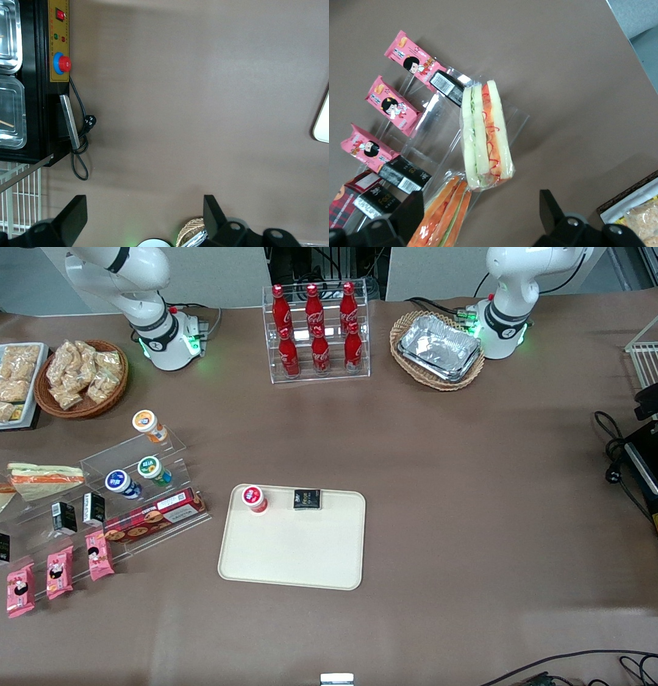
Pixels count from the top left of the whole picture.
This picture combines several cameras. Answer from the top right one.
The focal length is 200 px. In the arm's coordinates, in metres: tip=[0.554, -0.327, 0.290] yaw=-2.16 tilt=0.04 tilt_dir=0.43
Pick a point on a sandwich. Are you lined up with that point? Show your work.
Sandwich: pixel (486, 135)
Spot straight below the gripper: (488, 170)
Gap right in the image ≈ -0.003 m
Gap up in the image ≈ 0.030 m
Image right, in the arm's axes = (cos(yaw), sin(yaw)) = (cos(-2.16), sin(-2.16)) = (-0.556, -0.831)
Image up, in the arm's axes = (-sin(yaw), cos(yaw)) = (0.831, -0.556)
Move = gap right × image right + gap up × image up = -0.003 × (-0.556, -0.831) + 0.030 × (0.831, -0.556) = (0.027, -0.014) m
Target = tip + move = (0.554, -0.327) + (0.027, -0.014) = (0.581, -0.341) m
Length of the move = √(0.027² + (-0.014)²) = 0.030 m
Lined up (within 0.02 m)? 0.030 ≥ 0.02, so no
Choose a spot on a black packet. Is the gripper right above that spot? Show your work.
Black packet: pixel (448, 88)
Spot straight below the gripper: (488, 170)
Gap right in the image ≈ -0.067 m
Gap up in the image ≈ 0.091 m
Image right, in the arm's axes = (cos(yaw), sin(yaw)) = (cos(-2.16), sin(-2.16)) = (-0.556, -0.831)
Image up, in the arm's axes = (-sin(yaw), cos(yaw)) = (0.831, -0.556)
Move = gap right × image right + gap up × image up = -0.067 × (-0.556, -0.831) + 0.091 × (0.831, -0.556) = (0.113, 0.005) m
Target = tip + move = (0.554, -0.327) + (0.113, 0.005) = (0.667, -0.322) m
Length of the move = √(0.113² + 0.005²) = 0.113 m
Lined up (within 0.02 m)? 0.113 ≥ 0.02, so no
